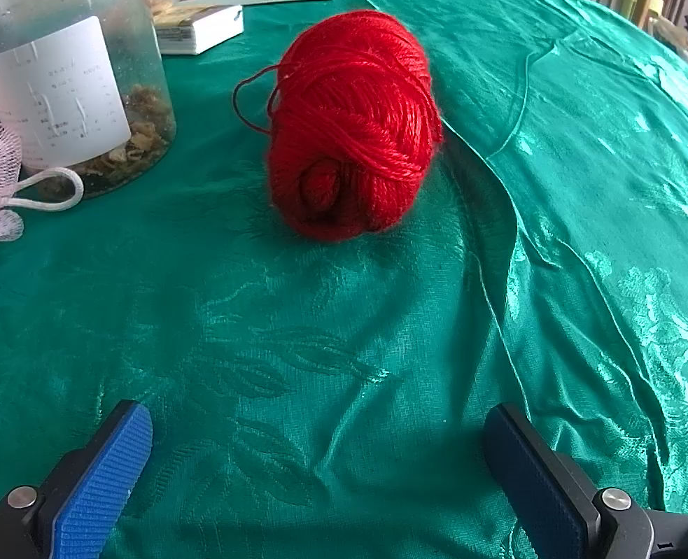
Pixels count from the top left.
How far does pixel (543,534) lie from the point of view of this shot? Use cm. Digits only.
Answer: 7.3
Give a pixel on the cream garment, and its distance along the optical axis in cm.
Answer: Not in this picture.
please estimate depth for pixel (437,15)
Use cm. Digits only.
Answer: 32.5
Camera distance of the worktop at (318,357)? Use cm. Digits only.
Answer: 12.6
